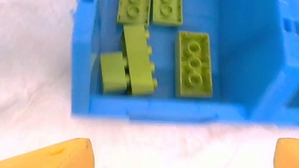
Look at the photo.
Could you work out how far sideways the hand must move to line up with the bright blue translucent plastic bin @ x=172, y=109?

It's 0.8 cm left.

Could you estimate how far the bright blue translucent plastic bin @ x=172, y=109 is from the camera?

The depth is 21.0 cm.

